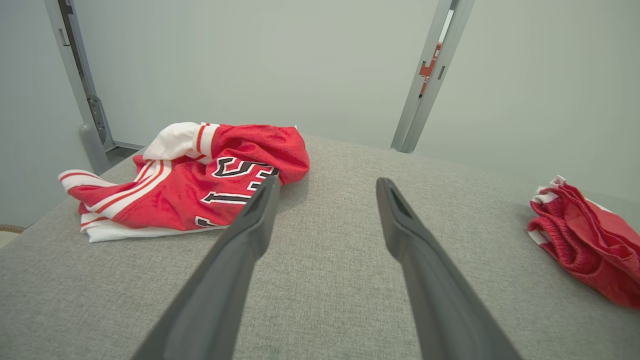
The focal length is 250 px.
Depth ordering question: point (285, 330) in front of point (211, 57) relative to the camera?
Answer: Yes.
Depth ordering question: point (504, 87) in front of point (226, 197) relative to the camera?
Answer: No.
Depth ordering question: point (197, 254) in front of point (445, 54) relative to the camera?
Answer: Yes.
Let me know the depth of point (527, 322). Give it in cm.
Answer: 19.8cm.
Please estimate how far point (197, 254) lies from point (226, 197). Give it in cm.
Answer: 5.7cm.
